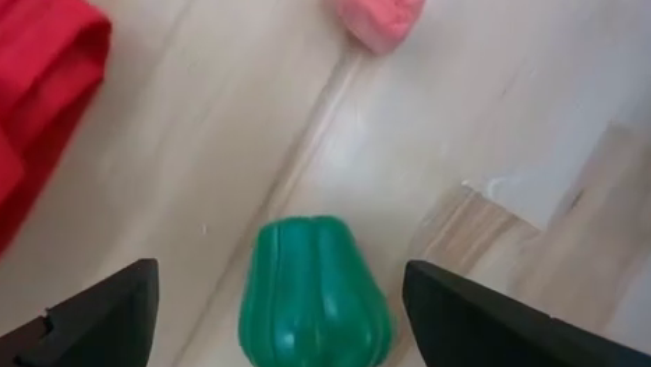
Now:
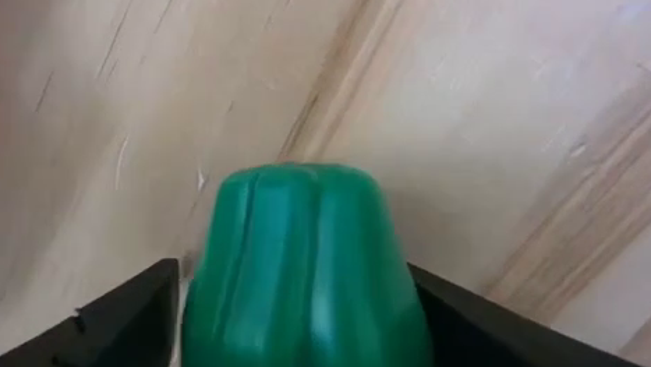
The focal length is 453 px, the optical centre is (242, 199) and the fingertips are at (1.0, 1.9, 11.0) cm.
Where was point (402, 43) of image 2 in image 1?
[326, 155]
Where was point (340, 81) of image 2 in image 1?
[291, 174]
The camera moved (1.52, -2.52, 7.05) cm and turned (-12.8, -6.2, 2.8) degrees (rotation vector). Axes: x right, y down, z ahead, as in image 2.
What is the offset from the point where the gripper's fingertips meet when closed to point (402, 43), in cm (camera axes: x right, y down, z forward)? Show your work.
In image 1: (326, 155)
Lens distortion: small
Corrected for the turn = (326, 155) rotated by (12.8, 6.2, -2.8) degrees = (379, 40)
Parallax in x = 379 - 402 = -23 px
Pixels from centre = 379 - 242 = 137 px
Depth = (focal length × move right - pixels from centre × move ahead) / parallax = (453 × 1.52 - 137 × 7.05) / (-23) = (688.56 - 965.85) / (-23) = -277.29 / (-23) = 12.1 cm
Right of the camera = (x - centre x) × depth / focal length = (402 - 242) × 12.1 / 453 = 4.3 cm
Down from the camera = (y - centre y) × depth / focal length = (43 - 199) × 12.1 / 453 = -4.2 cm
From the fingertips = (right, down, depth) - fingertips = (4.3, -4.2, 12.1) - (1.0, 1.9, 11.0) = (3.3, -6.1, 1.1) cm
Is that point where the fingertips would close? no
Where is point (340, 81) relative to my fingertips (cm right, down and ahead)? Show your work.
In image 1: (291, 174)
Lens distortion: small, but the shift is too small to rely on once the turn is undone
Depth by eye ≈ 11.3 cm
Right of the camera = (x - centre x) × depth / focal length = (340 - 242) × 11.3 / 453 = 2.4 cm
Down from the camera = (y - centre y) × depth / focal length = (81 - 199) × 11.3 / 453 = -2.9 cm
From the fingertips = (right, down, depth) - fingertips = (2.4, -2.9, 11.3) - (1.0, 1.9, 11.0) = (1.4, -4.8, 0.3) cm
Is that point where the fingertips would close? no
